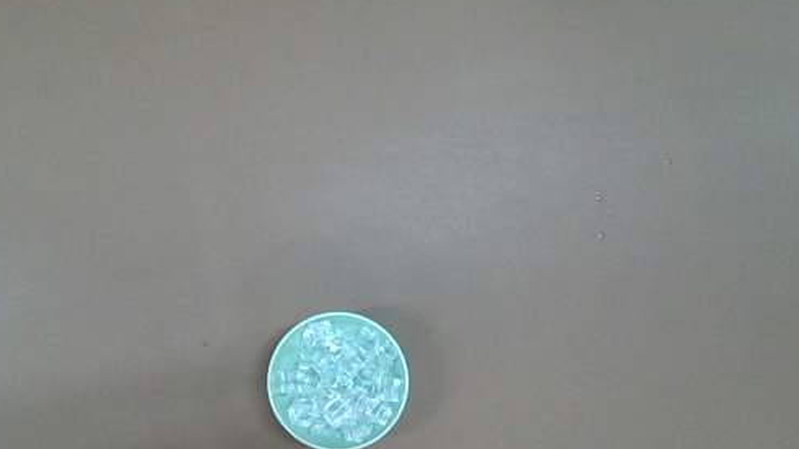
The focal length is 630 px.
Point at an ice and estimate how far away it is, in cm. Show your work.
Position in the image: (339, 379)
Opposite edges: (309, 431), (376, 331)
Apparent span = √((376 − 309)² + (431 − 331)²) = 120 px
True span ≈ 11.6 cm
Distance = focal length × true span / apparent span = 630 × 11.6 / 120 = 60.9 cm
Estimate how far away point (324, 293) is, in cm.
64.2
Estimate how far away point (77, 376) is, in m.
0.645
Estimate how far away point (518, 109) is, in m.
0.633
